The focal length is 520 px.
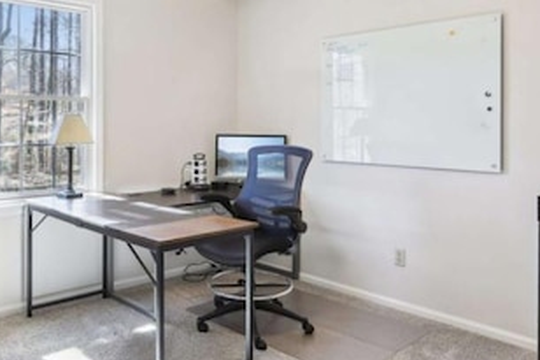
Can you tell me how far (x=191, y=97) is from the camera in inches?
170

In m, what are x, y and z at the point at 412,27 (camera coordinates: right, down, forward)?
(0.92, -1.03, 3.60)

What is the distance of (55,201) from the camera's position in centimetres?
317

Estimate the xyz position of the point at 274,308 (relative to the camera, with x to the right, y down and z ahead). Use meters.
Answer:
(0.00, 0.78, 3.40)

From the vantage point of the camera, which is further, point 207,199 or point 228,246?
point 207,199

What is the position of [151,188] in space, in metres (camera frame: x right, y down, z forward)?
(-0.95, 0.07, 4.06)

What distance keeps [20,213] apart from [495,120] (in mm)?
3010

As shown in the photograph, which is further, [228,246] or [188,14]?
[188,14]

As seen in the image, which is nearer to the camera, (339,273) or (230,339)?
(230,339)

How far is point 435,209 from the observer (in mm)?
3670

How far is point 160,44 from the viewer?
400 cm

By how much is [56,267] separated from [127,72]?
59.5 inches

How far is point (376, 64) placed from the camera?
3797 mm

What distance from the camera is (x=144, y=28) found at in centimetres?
387

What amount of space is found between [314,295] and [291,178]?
1089mm

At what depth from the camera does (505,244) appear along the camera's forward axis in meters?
3.43

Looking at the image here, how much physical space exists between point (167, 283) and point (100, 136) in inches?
51.2

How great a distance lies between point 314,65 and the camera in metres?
4.14

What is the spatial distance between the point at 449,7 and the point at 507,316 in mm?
1889

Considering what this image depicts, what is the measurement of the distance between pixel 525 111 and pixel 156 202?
7.47ft

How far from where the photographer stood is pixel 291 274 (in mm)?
4410
